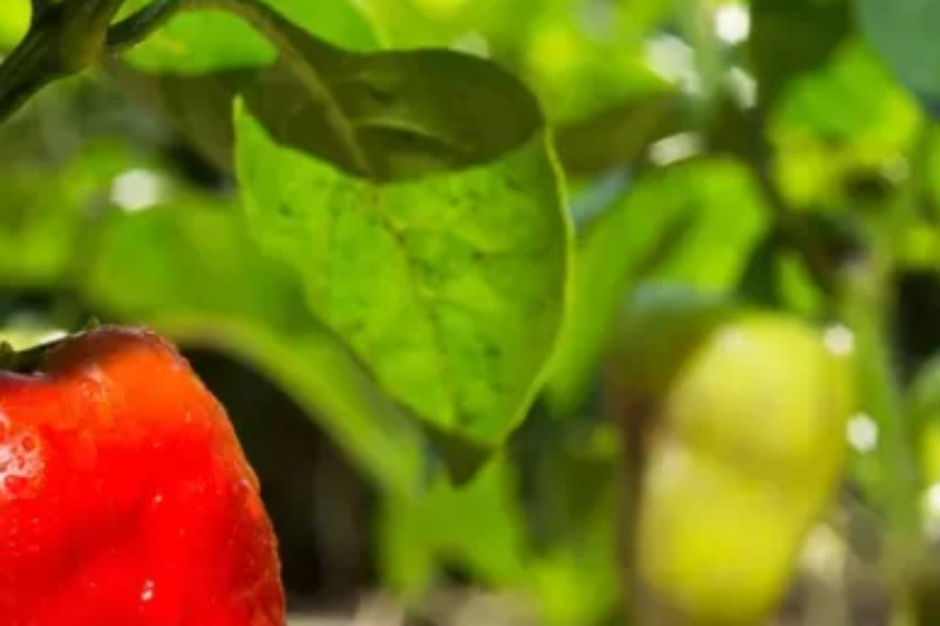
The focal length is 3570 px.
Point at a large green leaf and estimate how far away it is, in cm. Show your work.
Location: (412, 218)
Endpoints: (295, 28), (524, 412)
Apparent span = √((524 − 295)² + (412 − 28)²) = 447 px
Physical span ≈ 6.4 cm
Depth = focal length × physical span / apparent span = 3570 × 6.4 / 447 = 51.1 cm
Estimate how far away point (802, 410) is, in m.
0.644
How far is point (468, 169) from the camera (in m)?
0.502
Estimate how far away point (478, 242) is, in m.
0.510
